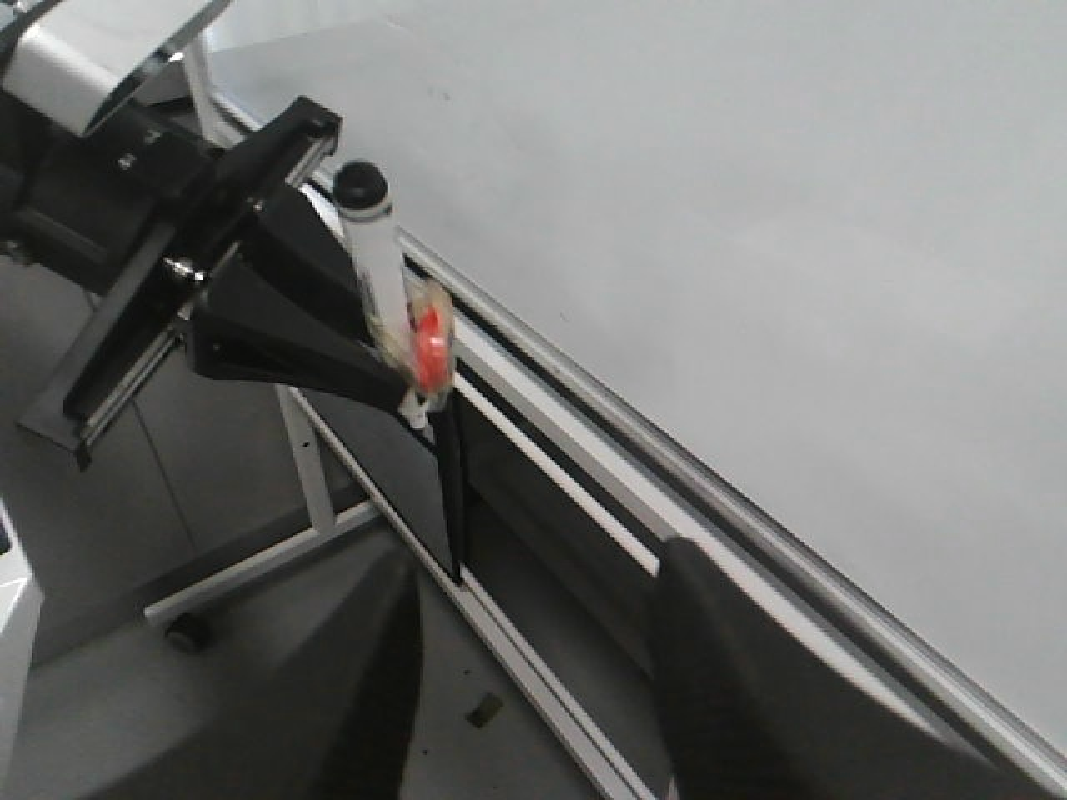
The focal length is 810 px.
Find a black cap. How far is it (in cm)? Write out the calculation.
Position in the image: (360, 187)
Opposite edges: (334, 185), (387, 185)
Size in the image = 387 - 334 = 53 px
Physical size ≈ 1.2 cm
Distance = focal length · physical size / size in the image = 810 · 1.2 / 53 = 18.3 cm
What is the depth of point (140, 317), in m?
0.25
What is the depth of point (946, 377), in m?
0.29
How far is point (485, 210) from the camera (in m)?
0.50
